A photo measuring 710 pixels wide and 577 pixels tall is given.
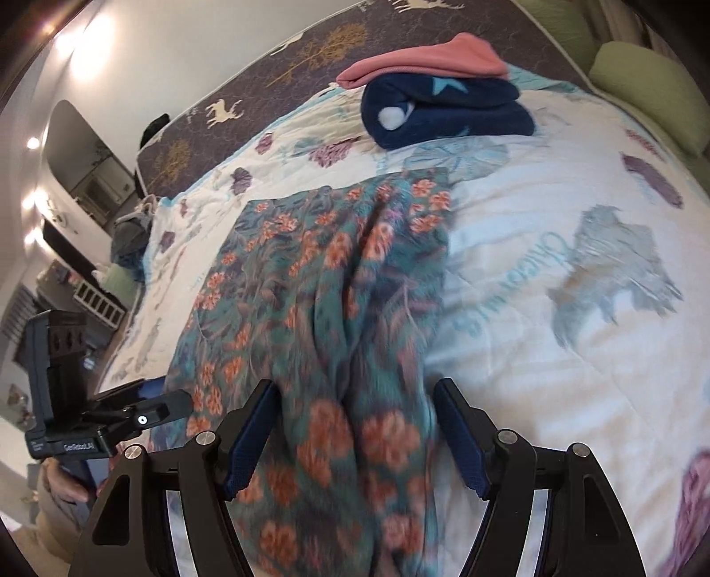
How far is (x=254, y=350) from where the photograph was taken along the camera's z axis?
0.133m

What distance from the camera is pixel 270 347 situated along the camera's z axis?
12.7 cm

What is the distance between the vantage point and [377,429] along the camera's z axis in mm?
89

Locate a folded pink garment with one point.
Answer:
(426, 60)

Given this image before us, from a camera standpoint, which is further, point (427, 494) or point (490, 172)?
point (490, 172)

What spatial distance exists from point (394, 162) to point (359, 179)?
1.65 inches

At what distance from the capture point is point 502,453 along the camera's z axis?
65mm

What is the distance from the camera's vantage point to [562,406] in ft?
0.274

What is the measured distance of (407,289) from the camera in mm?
113

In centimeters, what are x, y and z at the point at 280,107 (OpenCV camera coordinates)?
(-27.6, -74.0, 75.5)

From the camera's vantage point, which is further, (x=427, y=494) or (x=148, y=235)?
(x=148, y=235)

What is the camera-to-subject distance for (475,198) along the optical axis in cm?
17.2

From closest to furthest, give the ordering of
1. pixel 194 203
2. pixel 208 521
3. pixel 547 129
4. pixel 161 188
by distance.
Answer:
pixel 208 521
pixel 547 129
pixel 194 203
pixel 161 188

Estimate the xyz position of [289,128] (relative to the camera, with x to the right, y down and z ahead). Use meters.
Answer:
(-0.204, -0.557, 0.674)

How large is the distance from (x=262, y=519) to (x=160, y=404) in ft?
0.328

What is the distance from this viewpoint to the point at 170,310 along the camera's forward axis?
13.89 inches

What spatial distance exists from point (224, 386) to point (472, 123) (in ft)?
1.085

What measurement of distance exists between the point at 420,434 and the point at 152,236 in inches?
54.09
